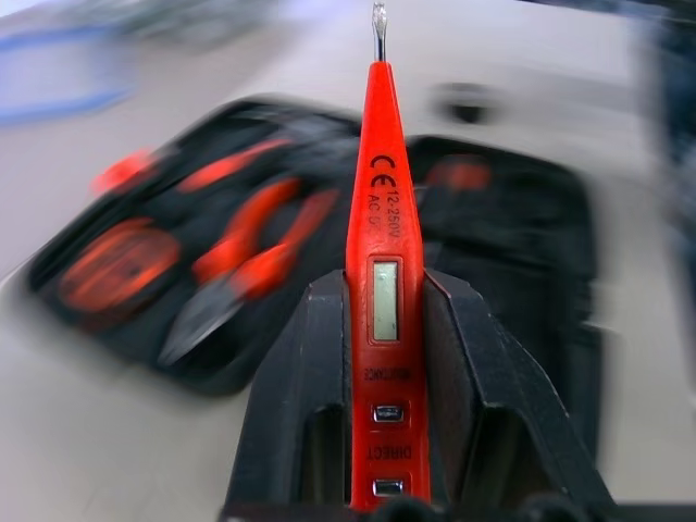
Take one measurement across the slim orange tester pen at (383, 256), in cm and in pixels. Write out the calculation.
Actual size ≈ 1.6 cm
Endpoints: (346, 257), (421, 256)
Size in pixels = √((421 − 346)² + (257 − 256)²) = 75 px
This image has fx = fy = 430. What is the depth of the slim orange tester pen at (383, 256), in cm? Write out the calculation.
Distance = focal length × actual size / size in pixels = 430 × 1.6 / 75 = 9.2 cm
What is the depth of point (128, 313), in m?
0.213
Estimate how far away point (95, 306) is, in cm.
21.4
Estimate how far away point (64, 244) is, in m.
0.239
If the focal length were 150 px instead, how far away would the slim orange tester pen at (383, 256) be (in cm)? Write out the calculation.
Distance = focal length × actual size / size in pixels = 150 × 1.6 / 75 = 3.2 cm
